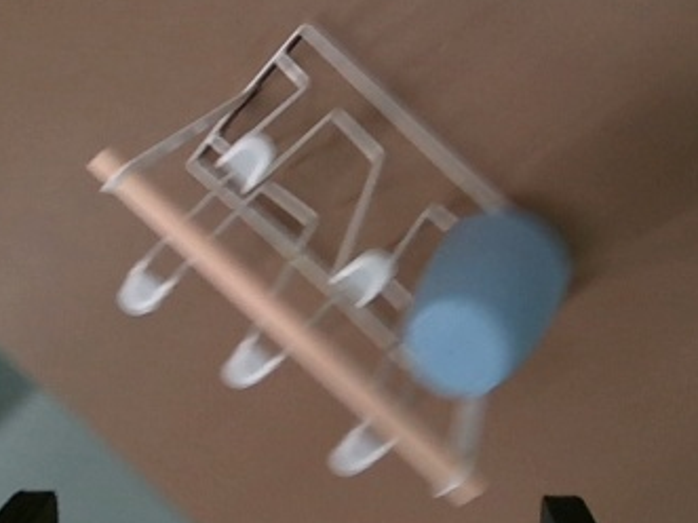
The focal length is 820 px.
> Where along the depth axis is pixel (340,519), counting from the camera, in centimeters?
69.4 centimeters
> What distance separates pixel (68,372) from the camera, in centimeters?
70.1 centimeters
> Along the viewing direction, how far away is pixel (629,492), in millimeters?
613 millimeters
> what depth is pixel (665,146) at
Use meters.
0.497 meters
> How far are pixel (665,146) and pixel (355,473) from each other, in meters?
0.351 meters
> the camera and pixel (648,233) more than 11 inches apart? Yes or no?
yes
